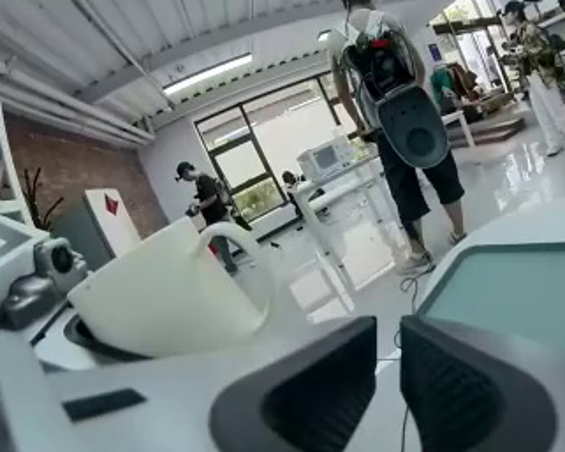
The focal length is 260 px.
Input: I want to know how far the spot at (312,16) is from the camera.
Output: Around 275 centimetres.
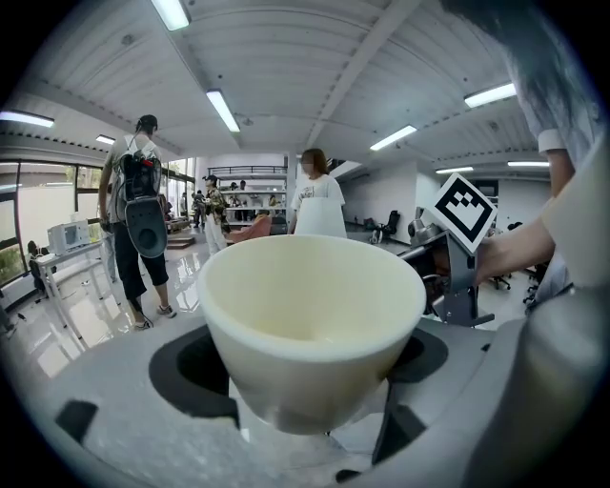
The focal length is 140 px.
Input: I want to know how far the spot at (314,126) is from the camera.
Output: Around 260 centimetres.
